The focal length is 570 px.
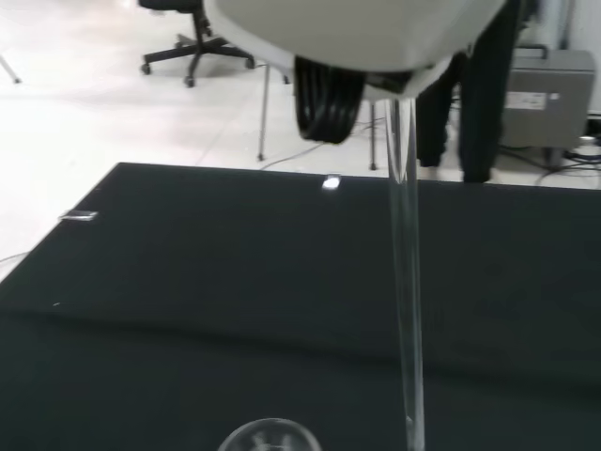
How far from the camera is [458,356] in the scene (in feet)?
1.798

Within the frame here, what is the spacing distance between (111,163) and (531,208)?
6.737 ft

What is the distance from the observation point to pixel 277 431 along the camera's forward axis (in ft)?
1.287

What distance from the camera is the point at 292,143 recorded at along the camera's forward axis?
2509 millimetres

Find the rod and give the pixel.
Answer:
[406,282]

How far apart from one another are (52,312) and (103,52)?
339.4 cm

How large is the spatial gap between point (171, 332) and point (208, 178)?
314mm

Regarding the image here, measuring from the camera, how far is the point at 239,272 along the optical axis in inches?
26.30

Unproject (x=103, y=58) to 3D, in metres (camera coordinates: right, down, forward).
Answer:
(-1.224, -1.032, 3.552)

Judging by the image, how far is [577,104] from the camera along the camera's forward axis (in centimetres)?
203.3

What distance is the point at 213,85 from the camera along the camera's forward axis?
3.113m

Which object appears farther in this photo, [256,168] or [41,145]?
[41,145]

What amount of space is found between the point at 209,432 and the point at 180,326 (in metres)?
0.137

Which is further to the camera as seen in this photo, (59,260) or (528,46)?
(528,46)

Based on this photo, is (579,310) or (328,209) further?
(328,209)

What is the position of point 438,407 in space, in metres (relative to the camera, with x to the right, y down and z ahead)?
(0.117, 0.158, 0.503)

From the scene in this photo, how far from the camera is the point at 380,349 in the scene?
0.561m

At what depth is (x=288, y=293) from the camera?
0.633m
